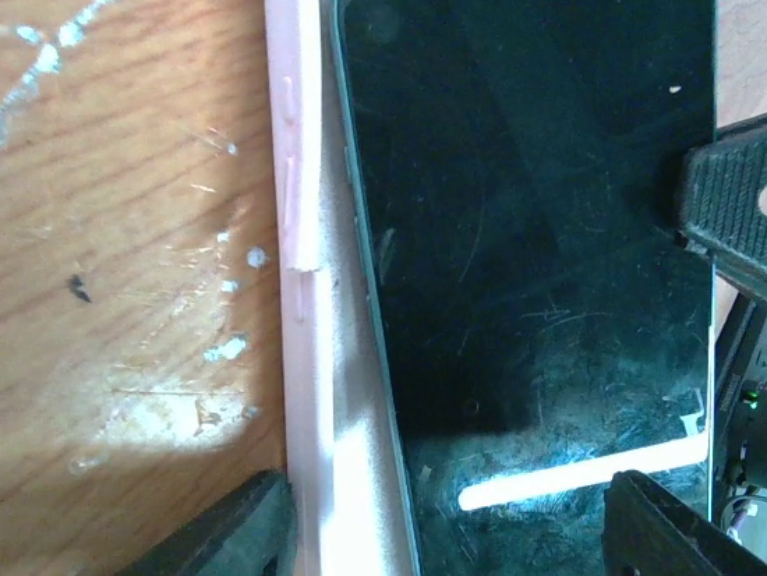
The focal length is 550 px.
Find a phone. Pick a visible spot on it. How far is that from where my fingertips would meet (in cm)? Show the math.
Where the fingertips would meet: at (449, 504), depth ≈ 9.5 cm
Phone: at (527, 106), depth ≈ 9.5 cm
Forward = object depth − fingertip depth = 9.5 − 9.5 = 0.0 cm
Right of the fingertips ≈ 1.4 cm
Down from the fingertips ≈ -6.9 cm
Distance = √(forward² + right² + down²) = √(0.0² + 1.4² + (-6.9)²) = 7.0 cm
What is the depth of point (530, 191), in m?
0.10
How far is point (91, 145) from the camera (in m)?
0.07
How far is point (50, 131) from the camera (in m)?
0.07
